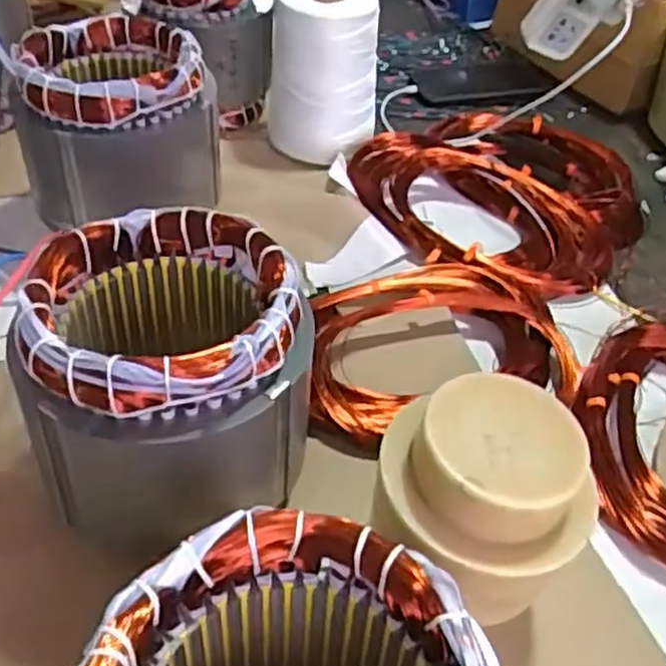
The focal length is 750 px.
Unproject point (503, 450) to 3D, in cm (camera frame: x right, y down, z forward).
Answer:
(8.4, 5.8, 36.8)

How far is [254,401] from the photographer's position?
375mm

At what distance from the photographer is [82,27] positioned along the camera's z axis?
2.058 feet

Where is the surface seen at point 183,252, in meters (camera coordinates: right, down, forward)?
(-0.089, -0.048, 0.446)

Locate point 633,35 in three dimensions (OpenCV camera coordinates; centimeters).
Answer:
(36.0, -35.6, 87.5)

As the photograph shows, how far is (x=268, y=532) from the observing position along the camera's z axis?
285 millimetres

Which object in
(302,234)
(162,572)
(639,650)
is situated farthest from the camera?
(302,234)

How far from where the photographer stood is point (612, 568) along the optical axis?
1.532ft

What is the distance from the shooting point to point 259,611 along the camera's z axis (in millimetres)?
306

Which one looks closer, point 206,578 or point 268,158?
point 206,578

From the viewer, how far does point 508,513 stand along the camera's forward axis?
34.6cm

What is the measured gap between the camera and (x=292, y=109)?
0.768m

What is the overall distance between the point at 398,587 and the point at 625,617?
0.751 ft

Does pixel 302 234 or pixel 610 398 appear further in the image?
pixel 302 234

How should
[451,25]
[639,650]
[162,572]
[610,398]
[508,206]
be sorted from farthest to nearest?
1. [451,25]
2. [508,206]
3. [610,398]
4. [639,650]
5. [162,572]

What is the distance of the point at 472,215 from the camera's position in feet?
2.485

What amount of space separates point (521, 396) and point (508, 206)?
40.6 centimetres

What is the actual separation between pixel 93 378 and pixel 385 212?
454mm

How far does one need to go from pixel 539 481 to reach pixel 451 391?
0.064 metres

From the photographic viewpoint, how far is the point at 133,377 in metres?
0.342

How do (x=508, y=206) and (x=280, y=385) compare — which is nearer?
(x=280, y=385)

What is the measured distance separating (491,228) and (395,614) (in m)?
0.519

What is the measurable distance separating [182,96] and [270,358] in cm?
29.6
